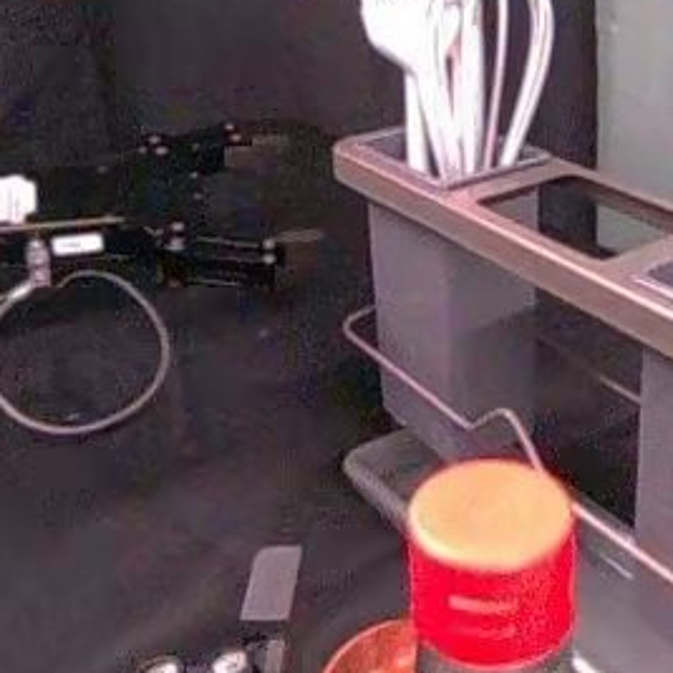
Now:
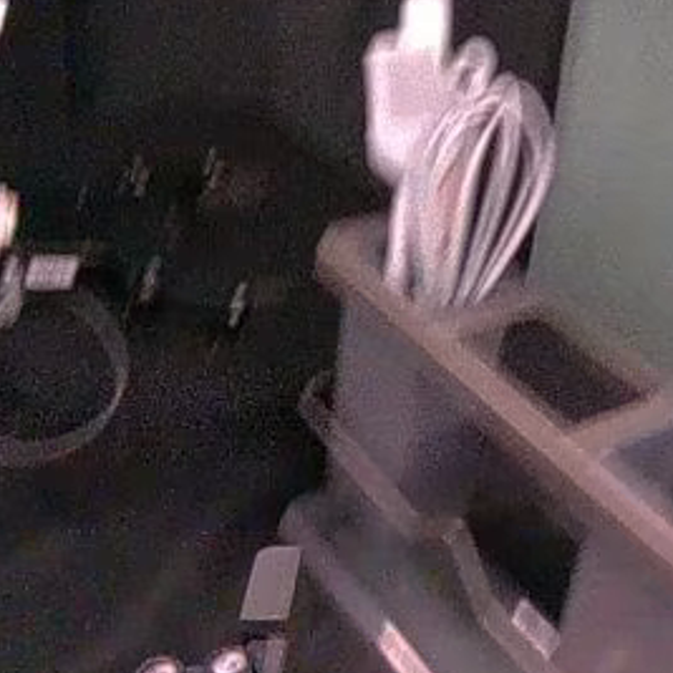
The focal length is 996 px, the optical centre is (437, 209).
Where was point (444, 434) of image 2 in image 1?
[487, 324]
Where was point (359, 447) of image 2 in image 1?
[404, 371]
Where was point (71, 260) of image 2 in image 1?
[96, 234]
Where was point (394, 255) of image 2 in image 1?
[412, 148]
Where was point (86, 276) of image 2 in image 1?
[113, 242]
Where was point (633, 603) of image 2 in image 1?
out of view
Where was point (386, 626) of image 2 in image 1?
hidden
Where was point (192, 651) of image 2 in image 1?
hidden
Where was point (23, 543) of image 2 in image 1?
[83, 521]
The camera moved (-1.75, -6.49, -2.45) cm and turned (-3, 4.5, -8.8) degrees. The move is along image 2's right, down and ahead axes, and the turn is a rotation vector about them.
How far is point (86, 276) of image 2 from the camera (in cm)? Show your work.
Match in image 1: (113, 242)
Lens distortion: small
Without the rotation = (113, 242) rotated by (3, -4.5, 8.8) degrees = (27, 133)
Shift in y = 133 − 276 = -143 px
Pixels from centre = 133 − 209 = -76 px
Depth = (focal length × move down − pixels from centre × move ahead) / shift = (996 × (-6.49) − (-76) × (-2.45)) / (-143) = (-6464.04 − 186.2) / (-143) = -6650.24 / (-143) = 46.5 cm
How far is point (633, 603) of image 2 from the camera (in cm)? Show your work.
Match in image 1: out of view, so can't triangulate
Depth ≈ 29.9 cm
